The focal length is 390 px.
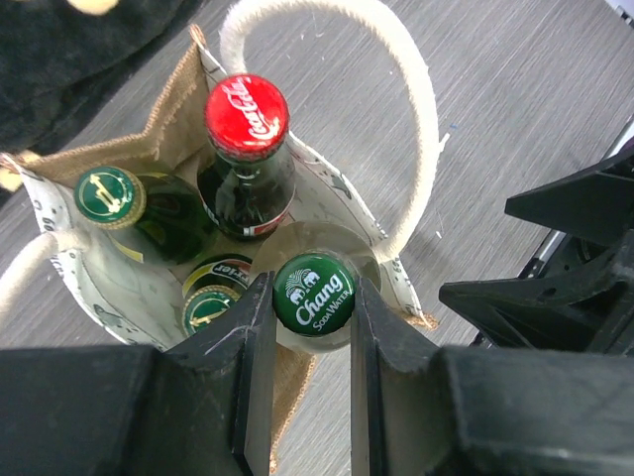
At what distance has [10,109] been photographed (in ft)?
0.885

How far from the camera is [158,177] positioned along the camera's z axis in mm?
233

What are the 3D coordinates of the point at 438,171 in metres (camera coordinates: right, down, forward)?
(0.125, -0.071, 0.401)

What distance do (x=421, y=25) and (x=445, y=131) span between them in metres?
0.117

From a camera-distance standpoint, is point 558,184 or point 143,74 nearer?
point 558,184

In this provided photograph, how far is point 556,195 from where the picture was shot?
0.249 metres

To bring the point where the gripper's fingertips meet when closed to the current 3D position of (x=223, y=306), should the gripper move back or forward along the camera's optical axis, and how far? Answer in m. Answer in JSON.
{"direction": "forward", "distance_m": 0.023}

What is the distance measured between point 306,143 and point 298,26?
0.119 m

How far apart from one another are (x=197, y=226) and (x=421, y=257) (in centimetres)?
22.7

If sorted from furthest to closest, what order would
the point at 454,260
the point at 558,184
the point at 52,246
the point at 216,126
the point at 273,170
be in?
the point at 454,260
the point at 558,184
the point at 52,246
the point at 273,170
the point at 216,126

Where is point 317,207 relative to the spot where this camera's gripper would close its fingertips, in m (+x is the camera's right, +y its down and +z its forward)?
(0.002, -0.042, 0.155)

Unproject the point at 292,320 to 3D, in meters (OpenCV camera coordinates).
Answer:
(-0.006, 0.020, 0.098)

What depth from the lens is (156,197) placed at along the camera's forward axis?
0.699ft

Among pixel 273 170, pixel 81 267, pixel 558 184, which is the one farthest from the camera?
pixel 558 184

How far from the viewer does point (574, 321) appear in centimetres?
16.6

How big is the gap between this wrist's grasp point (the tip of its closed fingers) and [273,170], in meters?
0.053

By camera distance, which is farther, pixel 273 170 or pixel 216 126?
pixel 273 170

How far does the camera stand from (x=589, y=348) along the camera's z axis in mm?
152

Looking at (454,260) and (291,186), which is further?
(454,260)

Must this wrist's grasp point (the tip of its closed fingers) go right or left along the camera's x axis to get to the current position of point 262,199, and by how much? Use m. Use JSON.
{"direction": "left", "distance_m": 0.026}

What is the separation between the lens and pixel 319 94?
384 mm

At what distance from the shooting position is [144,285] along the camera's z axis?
287mm

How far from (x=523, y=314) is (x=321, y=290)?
124 millimetres

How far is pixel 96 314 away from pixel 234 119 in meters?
0.138

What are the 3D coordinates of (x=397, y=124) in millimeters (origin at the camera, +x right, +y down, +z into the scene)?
(82, -118, 396)

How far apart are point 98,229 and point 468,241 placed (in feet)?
1.098

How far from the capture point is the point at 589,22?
0.448 m
